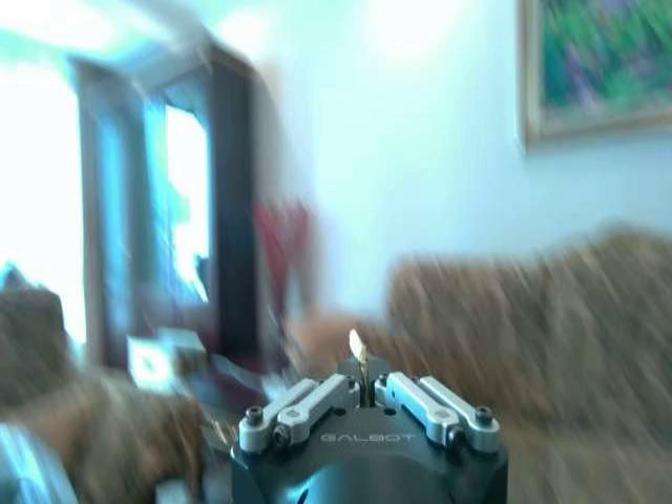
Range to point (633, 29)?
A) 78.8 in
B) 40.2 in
B)

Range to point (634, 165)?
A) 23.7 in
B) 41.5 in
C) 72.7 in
B)

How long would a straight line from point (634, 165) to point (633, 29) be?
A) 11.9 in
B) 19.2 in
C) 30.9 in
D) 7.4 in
A)

